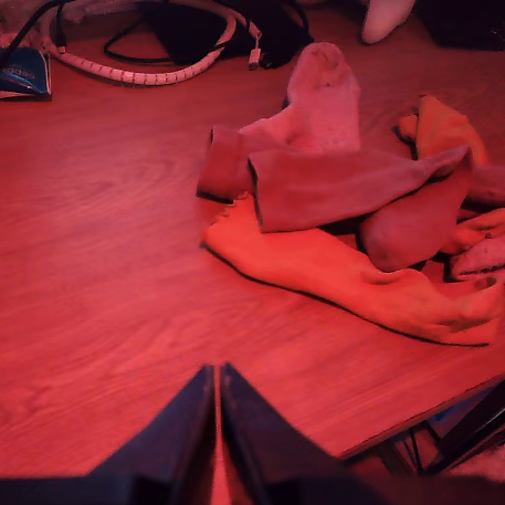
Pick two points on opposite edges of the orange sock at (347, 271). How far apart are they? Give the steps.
Actual span ≈ 20.4 cm
Edges: (212, 224), (496, 324)
Apparent span = √((496 − 212)² + (324 − 224)²) = 301 px
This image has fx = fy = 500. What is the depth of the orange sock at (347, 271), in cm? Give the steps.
Depth = focal length × actual span / apparent span = 500 × 20.4 / 301 = 33.9 cm
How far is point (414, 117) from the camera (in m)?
0.491
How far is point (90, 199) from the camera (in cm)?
41.2
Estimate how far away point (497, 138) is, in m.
0.472
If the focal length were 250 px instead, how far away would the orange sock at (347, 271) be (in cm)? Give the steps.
Depth = focal length × actual span / apparent span = 250 × 20.4 / 301 = 16.9 cm
